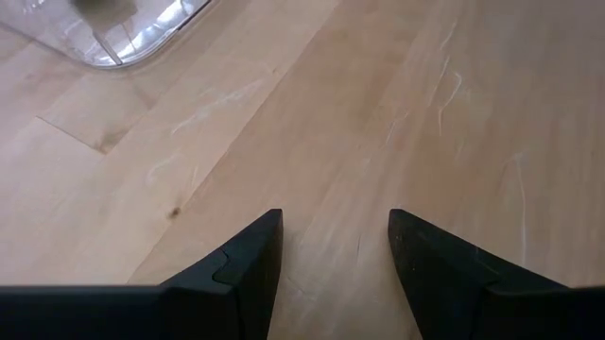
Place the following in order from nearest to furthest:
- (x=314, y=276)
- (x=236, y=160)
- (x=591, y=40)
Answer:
1. (x=314, y=276)
2. (x=236, y=160)
3. (x=591, y=40)

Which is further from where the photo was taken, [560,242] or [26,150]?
[26,150]

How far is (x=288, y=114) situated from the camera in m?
0.137

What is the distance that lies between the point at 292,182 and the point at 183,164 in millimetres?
47

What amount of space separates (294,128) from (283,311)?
0.073m

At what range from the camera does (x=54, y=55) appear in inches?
6.38

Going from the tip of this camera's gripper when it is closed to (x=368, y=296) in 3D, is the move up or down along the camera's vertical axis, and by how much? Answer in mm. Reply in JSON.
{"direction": "down", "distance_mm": 22}

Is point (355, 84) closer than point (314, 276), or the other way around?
point (314, 276)

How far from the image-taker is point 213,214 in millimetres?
117

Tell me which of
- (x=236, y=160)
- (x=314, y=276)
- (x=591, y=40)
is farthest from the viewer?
(x=591, y=40)

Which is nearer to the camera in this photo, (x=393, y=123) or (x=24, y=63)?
(x=393, y=123)

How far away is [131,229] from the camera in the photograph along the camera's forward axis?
116mm

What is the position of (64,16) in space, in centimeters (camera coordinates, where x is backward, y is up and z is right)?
(-17.6, 9.1, -14.0)

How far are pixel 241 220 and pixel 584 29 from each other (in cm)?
19.0

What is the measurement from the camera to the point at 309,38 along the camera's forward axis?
0.521ft

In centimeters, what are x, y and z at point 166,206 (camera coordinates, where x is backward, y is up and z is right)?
(-11.9, -1.3, -5.4)

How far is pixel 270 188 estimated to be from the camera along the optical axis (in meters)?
0.121

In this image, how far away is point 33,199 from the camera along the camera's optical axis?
0.405 ft

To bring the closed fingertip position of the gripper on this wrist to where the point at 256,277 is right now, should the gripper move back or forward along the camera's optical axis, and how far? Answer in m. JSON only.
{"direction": "back", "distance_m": 0.036}

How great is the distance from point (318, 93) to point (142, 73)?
0.294ft

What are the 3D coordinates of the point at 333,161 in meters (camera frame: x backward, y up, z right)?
(-0.125, 0.005, 0.012)

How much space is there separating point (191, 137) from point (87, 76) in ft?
0.236

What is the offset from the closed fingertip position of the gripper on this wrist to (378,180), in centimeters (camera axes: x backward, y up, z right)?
(-1.1, 1.6, 1.9)

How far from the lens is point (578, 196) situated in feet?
0.370

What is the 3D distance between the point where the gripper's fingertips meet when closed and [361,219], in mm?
12

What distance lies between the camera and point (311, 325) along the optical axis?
98mm
